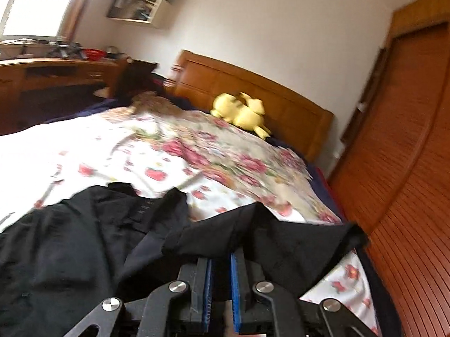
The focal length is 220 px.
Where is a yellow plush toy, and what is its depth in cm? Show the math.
Pixel: (227, 107)
Endpoints: (215, 97), (263, 120)
Apparent size = √((263 − 215)² + (120 − 97)²) = 53 px
Actual size ≈ 38.1 cm
Distance from the camera = focal length × actual size / apparent size = 220 × 38.1 / 53 = 158.2 cm
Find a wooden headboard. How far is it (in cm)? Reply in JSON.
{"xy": [298, 121], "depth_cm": 160.8}
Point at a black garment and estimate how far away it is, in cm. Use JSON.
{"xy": [97, 245], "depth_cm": 35.2}
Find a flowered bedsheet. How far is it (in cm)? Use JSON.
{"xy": [152, 145], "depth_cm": 84.0}
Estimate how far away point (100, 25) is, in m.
1.31
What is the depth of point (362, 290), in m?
0.44
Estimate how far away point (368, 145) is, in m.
1.08
